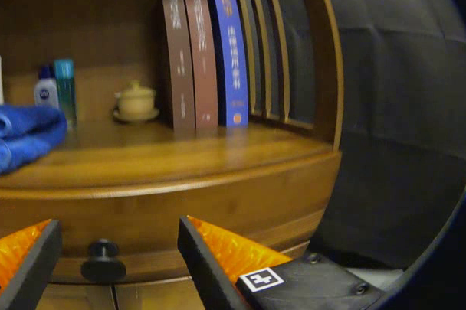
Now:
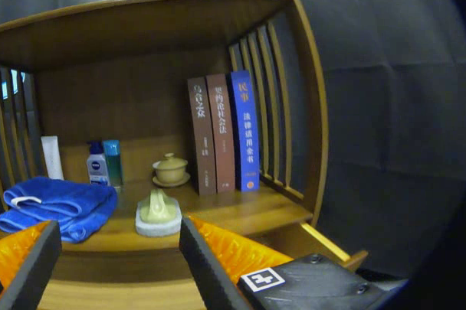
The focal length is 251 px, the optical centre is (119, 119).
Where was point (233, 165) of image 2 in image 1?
[216, 90]
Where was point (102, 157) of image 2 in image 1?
[52, 82]
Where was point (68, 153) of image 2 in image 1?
[14, 82]
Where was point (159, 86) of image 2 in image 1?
[126, 11]
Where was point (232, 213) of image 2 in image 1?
[216, 145]
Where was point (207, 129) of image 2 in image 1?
[184, 43]
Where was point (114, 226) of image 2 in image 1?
[59, 157]
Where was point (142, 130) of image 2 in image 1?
[103, 59]
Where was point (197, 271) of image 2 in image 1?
on the gripper
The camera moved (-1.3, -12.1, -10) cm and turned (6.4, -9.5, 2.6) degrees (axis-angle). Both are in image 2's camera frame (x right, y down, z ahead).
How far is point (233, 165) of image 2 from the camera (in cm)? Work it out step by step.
In image 1: (216, 90)
Lens distortion: too large to triangulate
Depth by eye ≈ 44.9 cm
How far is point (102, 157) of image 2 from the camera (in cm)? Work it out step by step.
In image 1: (52, 82)
Lens distortion: too large to triangulate
Depth by eye ≈ 59.0 cm
